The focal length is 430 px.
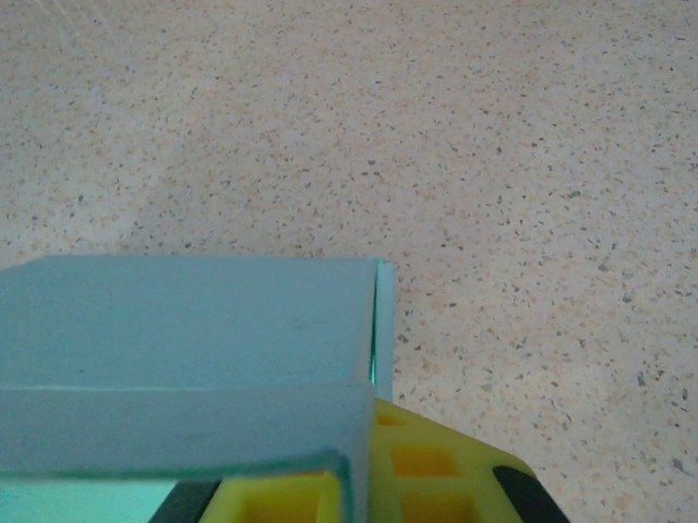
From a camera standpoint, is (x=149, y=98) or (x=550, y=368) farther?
(x=149, y=98)

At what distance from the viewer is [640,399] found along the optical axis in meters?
0.170

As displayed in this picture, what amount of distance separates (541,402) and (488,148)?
0.140 meters

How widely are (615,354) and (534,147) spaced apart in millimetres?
121

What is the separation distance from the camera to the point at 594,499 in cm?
15.4

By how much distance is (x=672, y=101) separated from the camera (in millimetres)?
249

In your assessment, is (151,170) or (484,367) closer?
(484,367)

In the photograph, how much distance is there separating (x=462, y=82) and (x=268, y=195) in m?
0.145

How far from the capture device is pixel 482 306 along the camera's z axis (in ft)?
0.639

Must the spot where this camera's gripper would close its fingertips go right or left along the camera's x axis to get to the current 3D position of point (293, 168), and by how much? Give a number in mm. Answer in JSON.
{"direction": "left", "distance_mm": 34}

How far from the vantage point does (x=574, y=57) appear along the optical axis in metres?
0.275

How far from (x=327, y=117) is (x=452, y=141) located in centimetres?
7.7

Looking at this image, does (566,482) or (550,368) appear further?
(550,368)

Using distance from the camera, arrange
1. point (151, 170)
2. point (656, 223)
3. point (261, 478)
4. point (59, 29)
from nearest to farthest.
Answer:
point (261, 478) → point (656, 223) → point (151, 170) → point (59, 29)

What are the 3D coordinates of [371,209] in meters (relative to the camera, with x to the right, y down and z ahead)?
(0.011, -0.030, 0.226)

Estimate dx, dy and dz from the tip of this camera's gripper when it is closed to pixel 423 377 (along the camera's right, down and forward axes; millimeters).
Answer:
(30, 13, 88)

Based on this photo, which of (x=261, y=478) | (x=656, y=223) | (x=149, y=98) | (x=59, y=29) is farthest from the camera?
(x=59, y=29)

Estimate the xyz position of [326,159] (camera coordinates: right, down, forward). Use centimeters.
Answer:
(-1.4, -6.1, 24.7)

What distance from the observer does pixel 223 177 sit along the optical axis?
0.246m

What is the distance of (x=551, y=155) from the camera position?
0.236m

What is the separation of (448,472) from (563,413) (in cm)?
12.5

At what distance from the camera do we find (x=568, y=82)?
264mm

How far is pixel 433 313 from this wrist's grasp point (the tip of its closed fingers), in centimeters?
10.9

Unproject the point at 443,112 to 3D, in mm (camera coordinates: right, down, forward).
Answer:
(56, -93, 258)

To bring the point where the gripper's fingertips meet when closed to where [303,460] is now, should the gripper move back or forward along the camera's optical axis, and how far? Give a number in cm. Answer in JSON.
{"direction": "back", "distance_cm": 2.1}

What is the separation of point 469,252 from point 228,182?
0.139 meters

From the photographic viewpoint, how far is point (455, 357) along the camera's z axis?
0.184 meters
